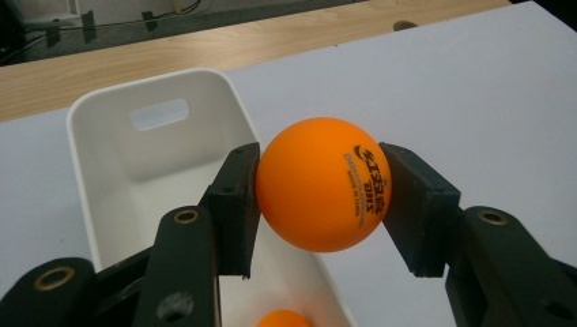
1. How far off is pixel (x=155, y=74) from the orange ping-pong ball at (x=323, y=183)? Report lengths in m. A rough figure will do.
Close to 0.34 meters.
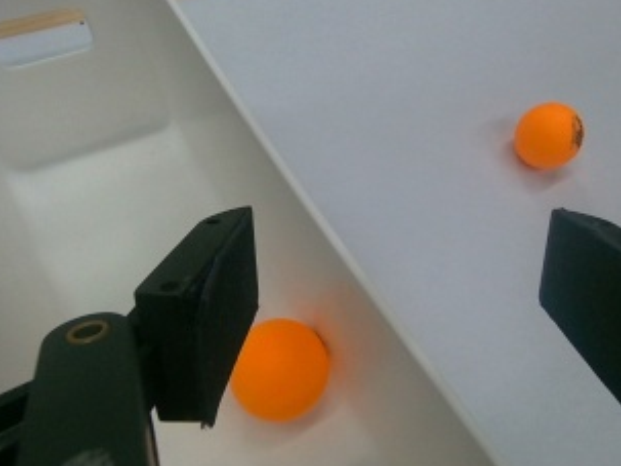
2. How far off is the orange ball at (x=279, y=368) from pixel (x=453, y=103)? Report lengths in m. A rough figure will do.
Close to 0.22 meters.
